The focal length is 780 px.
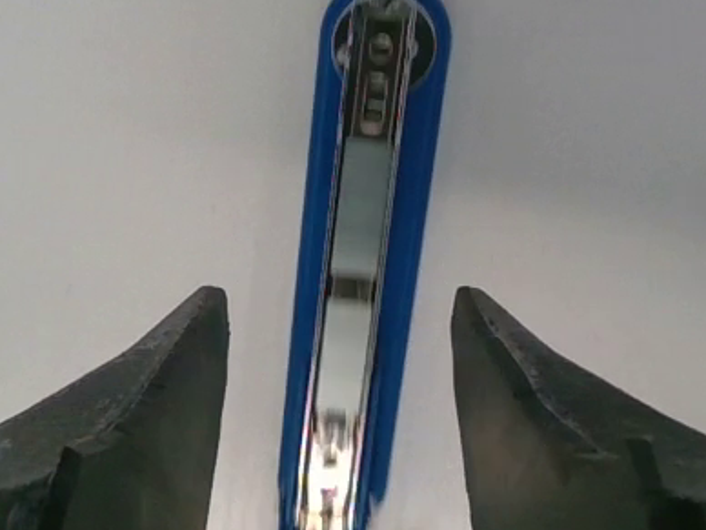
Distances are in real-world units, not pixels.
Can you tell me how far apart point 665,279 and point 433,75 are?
0.287 feet

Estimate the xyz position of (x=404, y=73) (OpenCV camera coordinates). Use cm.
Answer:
(1.2, -4.6, 18.5)

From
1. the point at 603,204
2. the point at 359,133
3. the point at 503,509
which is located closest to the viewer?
the point at 503,509

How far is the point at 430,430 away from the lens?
0.232 meters

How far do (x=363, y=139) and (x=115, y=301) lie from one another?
93 mm

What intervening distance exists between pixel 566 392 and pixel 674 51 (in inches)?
6.12

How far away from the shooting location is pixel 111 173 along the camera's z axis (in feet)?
0.749

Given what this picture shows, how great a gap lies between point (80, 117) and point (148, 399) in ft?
0.517

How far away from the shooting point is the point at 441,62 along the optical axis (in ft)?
0.707

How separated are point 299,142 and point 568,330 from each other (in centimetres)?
9.4

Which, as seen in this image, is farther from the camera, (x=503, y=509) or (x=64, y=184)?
(x=64, y=184)

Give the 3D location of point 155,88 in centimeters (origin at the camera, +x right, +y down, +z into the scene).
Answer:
(-5.8, -5.2, 22.4)

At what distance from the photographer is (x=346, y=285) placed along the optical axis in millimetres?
205

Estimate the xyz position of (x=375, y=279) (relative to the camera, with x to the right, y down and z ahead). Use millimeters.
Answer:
(6, 3, 201)

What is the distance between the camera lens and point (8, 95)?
0.227m

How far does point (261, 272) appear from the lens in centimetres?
22.9

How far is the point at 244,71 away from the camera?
22.2 centimetres

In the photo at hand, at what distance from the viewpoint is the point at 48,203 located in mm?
230

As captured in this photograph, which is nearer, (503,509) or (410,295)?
(503,509)

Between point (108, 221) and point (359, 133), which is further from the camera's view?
point (108, 221)

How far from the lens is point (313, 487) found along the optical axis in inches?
9.02

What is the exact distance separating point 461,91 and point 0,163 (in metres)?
0.137

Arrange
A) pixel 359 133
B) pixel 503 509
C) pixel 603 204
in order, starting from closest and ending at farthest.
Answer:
pixel 503 509, pixel 359 133, pixel 603 204
